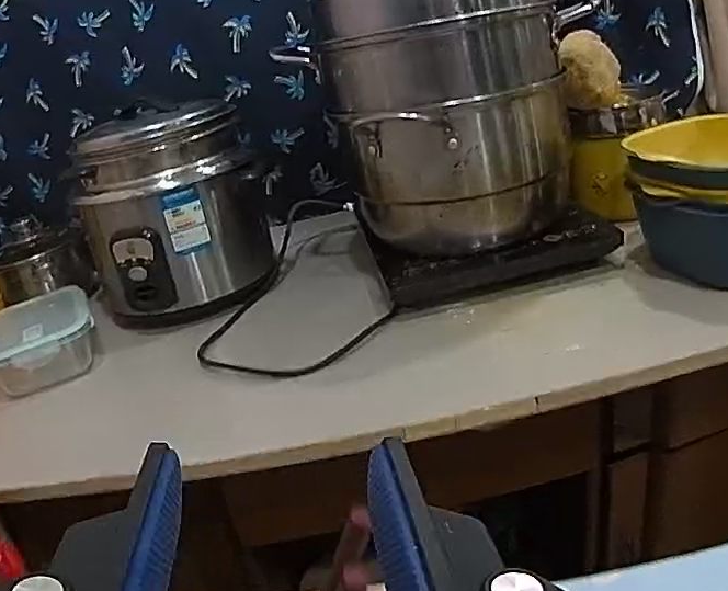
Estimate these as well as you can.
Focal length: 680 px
<question>Looking at this photo, what's the depth of the spot at (x=637, y=202)?</question>
<answer>~72.4 cm</answer>
<question>How far apart, point to point, are the spot at (x=410, y=514) and the spot at (x=464, y=140)?</question>
<answer>~64.2 cm</answer>
<question>quick q: the spot at (x=253, y=567) under 54 cm from the cam? Reply YES or NO.</question>
<answer>NO</answer>
